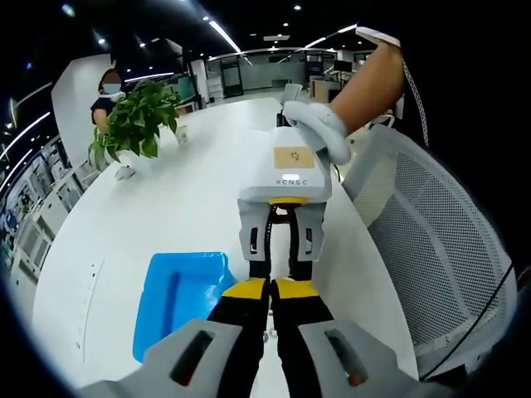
In the wrist camera image, does the tan sticker need to be moved right or left to be at the blue container at x=185, y=285?
left
Compared with the blue container at x=185, y=285, is the tan sticker farther from the camera or closer to it?
closer
in the frame, does the tan sticker sit left or right of the potted plant?
right
Image question: is the potted plant up or down from the blue container at x=185, y=285?
up
In this wrist-camera image, is the potted plant farther from the camera than the blue container at x=185, y=285 or closer to it?
farther
Take the tan sticker as the reference point: in the frame, is the blue container at x=185, y=285 up or down from it?
down
